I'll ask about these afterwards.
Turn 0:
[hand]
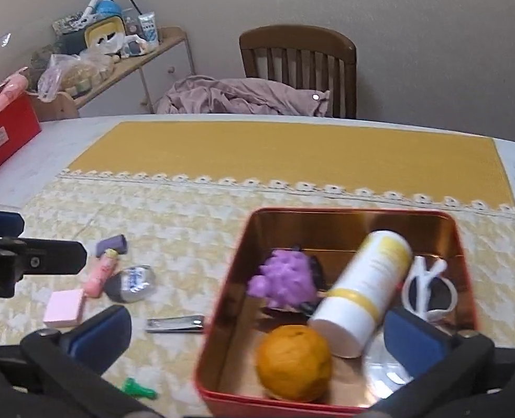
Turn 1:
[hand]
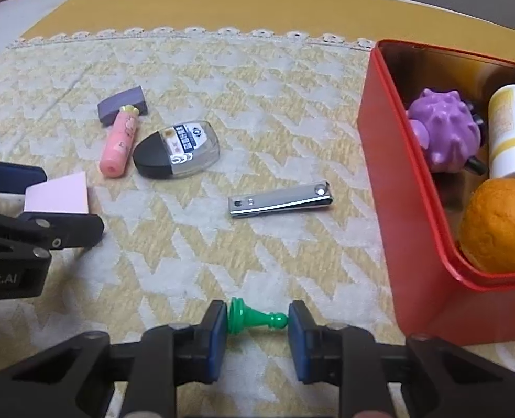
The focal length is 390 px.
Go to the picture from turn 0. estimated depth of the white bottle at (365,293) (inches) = 10.7
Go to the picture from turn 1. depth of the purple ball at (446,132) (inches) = 7.8
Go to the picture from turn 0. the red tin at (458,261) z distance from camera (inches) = 10.8
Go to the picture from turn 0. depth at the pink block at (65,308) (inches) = 14.0
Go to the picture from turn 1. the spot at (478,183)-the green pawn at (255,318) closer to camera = green pawn at (255,318)
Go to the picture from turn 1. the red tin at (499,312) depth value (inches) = 5.4
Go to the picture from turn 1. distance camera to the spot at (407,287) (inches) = 6.5
